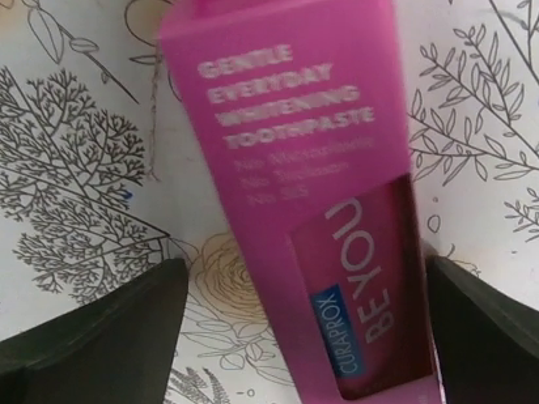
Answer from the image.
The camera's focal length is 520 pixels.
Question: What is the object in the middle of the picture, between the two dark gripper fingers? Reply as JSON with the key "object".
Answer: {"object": "toothpaste box"}

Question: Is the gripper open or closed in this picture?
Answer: Open

Question: Work out how far the gripper fingertips are from the magenta toothpaste box @ (296, 183). Use meters. A rough figure will do.
Answer: 0.06

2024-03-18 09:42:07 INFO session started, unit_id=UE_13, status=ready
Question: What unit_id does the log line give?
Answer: UE_13

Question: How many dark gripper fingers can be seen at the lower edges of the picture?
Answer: Two fingers

